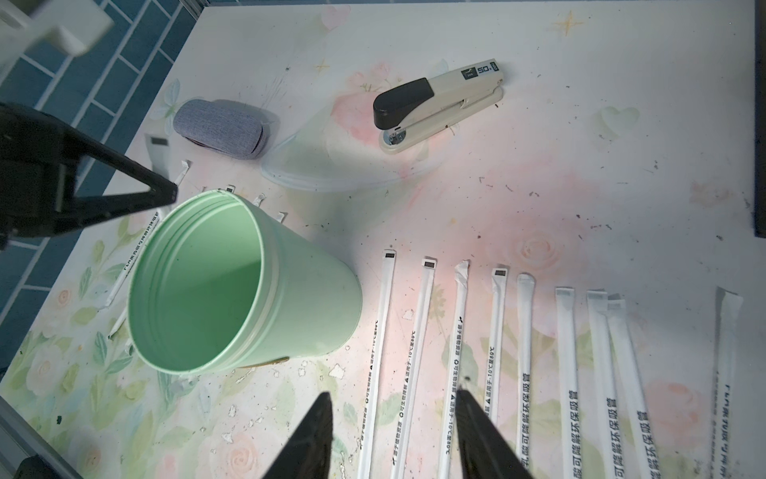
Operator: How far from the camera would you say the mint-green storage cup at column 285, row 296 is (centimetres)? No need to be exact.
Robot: 17
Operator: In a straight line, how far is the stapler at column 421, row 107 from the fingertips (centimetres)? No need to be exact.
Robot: 28
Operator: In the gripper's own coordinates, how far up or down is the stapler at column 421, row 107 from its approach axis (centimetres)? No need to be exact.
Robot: 9 up
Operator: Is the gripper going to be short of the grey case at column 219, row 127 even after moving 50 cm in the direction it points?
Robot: nope
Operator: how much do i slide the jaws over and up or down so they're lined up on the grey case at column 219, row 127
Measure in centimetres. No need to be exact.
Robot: 24 left and 6 up
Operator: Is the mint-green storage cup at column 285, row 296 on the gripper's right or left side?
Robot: left
